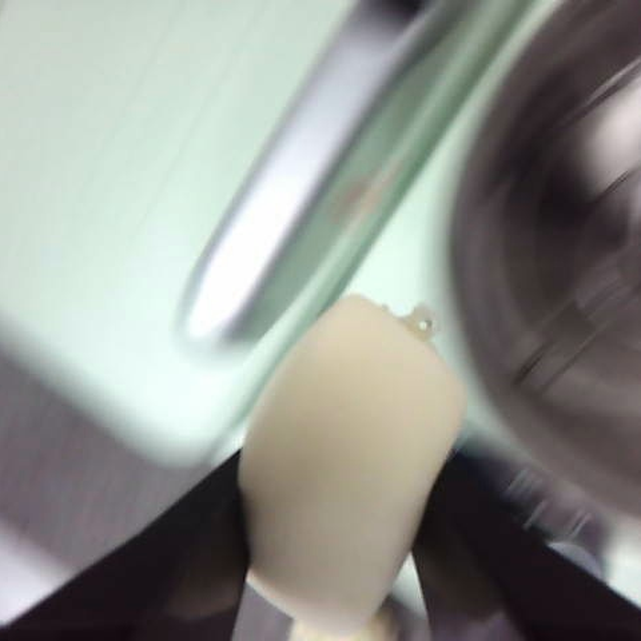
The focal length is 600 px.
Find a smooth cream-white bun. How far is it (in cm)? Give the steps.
Pixel: (354, 426)
Edge pixels: (279, 606), (397, 320)
Size in the image = √((397 − 279)² + (606 − 320)²) = 309 px
True size ≈ 5.8 cm
Depth = focal length × true size ÷ size in the image = 600 × 5.8 ÷ 309 = 11.3 cm
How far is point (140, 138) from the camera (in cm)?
21.3
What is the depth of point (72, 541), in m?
0.350
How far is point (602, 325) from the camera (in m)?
0.219
